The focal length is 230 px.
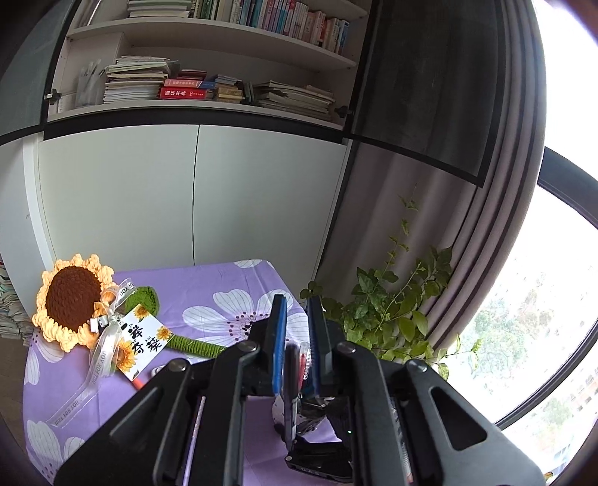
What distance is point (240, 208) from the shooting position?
27.80 inches

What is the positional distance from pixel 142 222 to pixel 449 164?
34.32 inches

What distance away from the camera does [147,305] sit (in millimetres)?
339

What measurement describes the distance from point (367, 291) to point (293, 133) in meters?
0.53

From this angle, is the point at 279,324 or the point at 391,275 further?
the point at 391,275

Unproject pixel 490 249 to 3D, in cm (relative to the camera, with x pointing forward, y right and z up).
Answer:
(46.1, 51.6, -1.5)

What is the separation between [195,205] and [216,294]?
316 mm

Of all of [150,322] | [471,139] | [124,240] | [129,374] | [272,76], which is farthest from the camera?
[272,76]

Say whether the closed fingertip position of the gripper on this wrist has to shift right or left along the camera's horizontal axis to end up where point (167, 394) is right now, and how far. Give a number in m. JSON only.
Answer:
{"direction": "left", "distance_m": 0.041}

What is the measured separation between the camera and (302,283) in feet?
3.45

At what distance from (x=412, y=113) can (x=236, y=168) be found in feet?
1.84

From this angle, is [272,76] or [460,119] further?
[272,76]

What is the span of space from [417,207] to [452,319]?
1.211 feet

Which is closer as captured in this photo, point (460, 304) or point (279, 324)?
point (279, 324)

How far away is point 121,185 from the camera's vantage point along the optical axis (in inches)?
18.41

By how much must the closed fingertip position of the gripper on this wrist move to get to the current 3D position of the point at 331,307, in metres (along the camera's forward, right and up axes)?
(0.599, 0.104, -0.173)

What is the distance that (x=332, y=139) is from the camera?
759 millimetres

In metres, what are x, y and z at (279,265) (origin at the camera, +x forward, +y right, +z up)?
(0.918, -0.085, -0.086)

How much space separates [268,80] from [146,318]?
956mm

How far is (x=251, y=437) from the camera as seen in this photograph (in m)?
0.21

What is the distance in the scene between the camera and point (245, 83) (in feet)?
2.18

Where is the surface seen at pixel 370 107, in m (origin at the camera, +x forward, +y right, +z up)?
(0.670, 0.244, 0.477)

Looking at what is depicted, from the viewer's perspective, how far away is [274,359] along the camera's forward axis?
76 mm

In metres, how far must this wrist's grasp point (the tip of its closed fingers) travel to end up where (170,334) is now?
0.28

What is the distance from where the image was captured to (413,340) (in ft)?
2.09

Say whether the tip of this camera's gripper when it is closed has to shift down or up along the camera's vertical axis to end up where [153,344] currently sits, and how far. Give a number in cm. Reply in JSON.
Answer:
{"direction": "down", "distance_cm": 11.5}

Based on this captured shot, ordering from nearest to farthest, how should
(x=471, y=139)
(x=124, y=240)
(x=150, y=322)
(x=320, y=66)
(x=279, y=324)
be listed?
1. (x=279, y=324)
2. (x=150, y=322)
3. (x=471, y=139)
4. (x=124, y=240)
5. (x=320, y=66)
